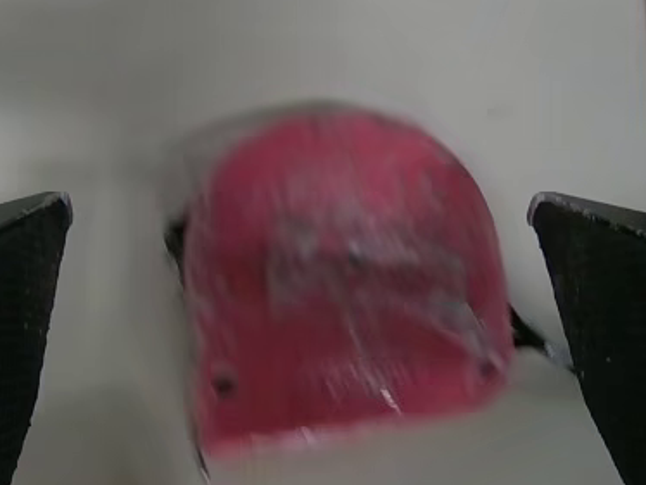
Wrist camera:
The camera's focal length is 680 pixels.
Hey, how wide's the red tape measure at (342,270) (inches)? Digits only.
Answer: 2.0
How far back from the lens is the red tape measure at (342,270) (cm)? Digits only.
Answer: 10.0
